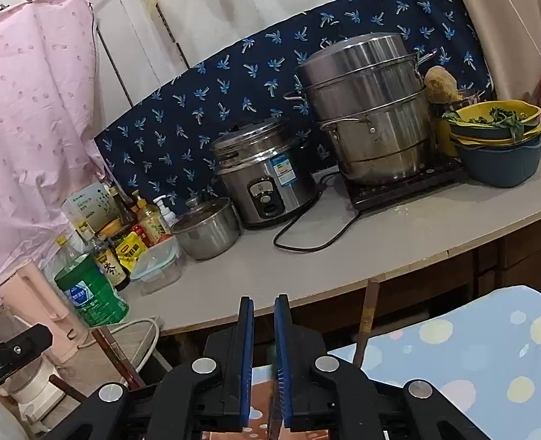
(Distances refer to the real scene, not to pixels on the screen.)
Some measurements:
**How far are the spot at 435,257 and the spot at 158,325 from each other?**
53.3 cm

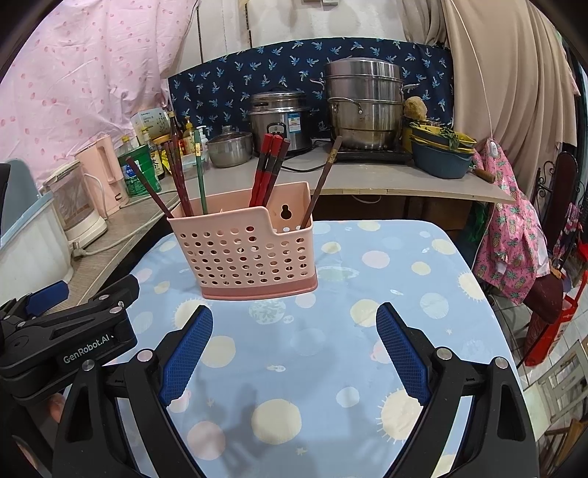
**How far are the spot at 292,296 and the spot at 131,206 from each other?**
59.4 cm

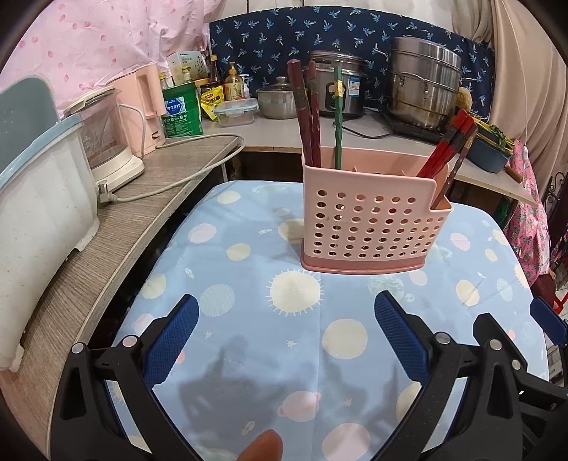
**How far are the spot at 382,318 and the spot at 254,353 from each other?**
15.8 cm

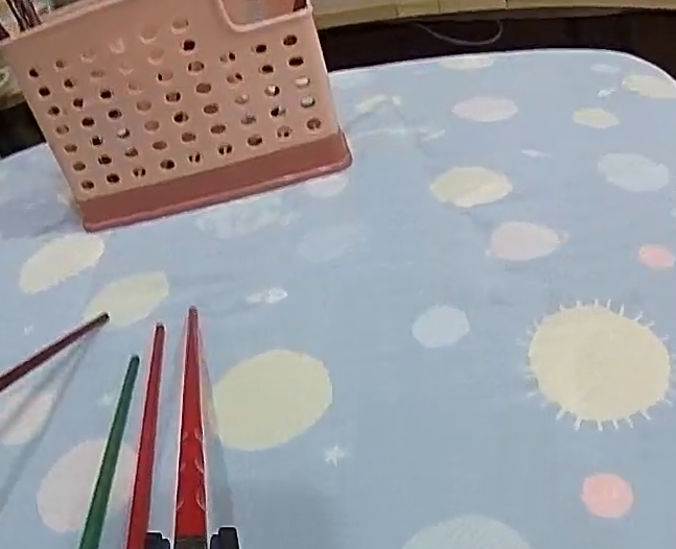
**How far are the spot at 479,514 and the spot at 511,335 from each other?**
8.8 cm

